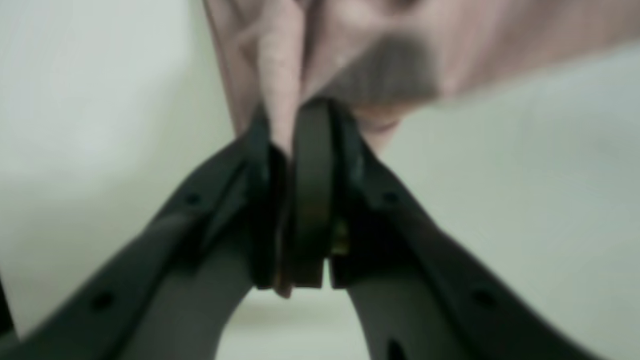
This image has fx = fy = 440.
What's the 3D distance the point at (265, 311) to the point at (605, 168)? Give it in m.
0.161
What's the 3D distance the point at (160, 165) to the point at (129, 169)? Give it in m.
0.022
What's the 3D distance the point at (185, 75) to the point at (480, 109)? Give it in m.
0.138
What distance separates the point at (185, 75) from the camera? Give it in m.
0.212
